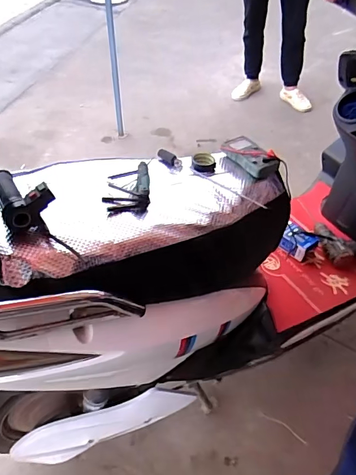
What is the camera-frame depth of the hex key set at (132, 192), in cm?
70.7
